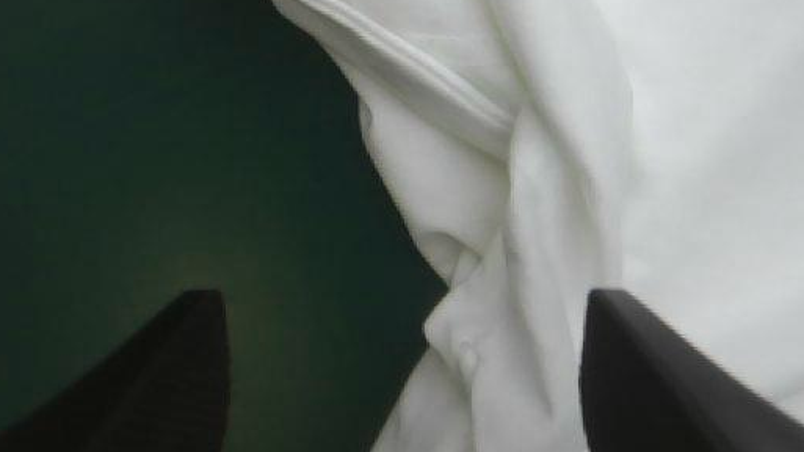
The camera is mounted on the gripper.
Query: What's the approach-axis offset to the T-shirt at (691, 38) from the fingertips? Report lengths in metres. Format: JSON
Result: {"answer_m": 0.093}
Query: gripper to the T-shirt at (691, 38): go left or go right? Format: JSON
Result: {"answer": "right"}
